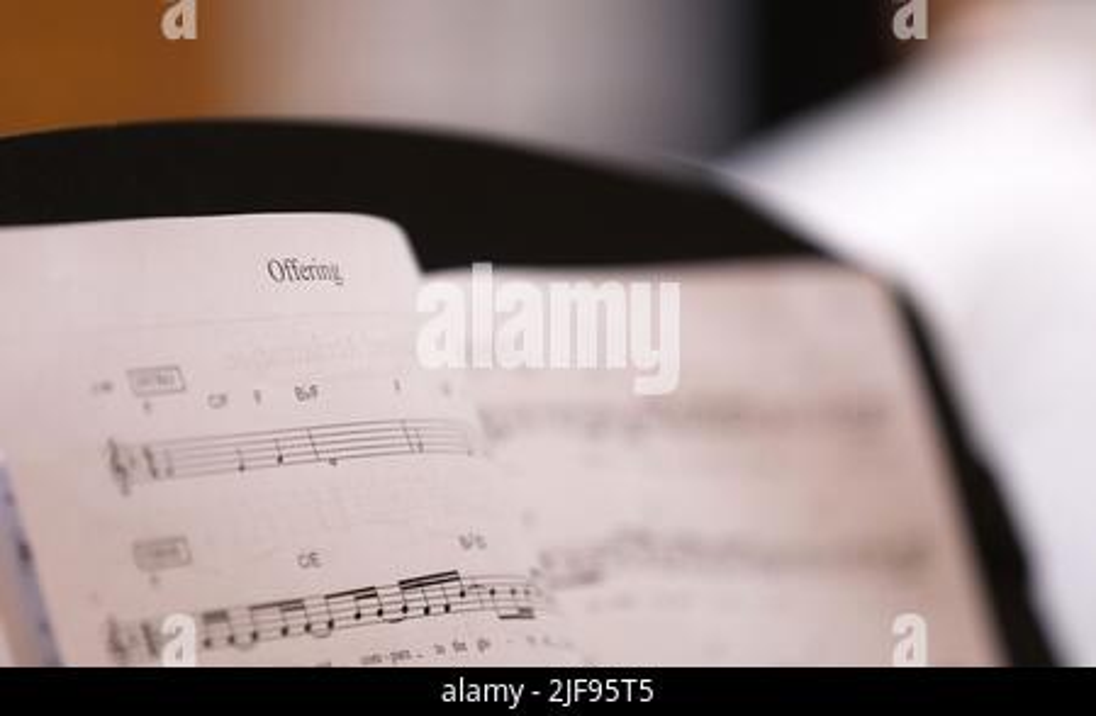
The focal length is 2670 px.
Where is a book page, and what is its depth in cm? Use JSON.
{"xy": [748, 483], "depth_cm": 103.1}
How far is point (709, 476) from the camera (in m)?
1.017
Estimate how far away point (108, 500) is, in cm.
74.0
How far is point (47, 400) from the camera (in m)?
0.740
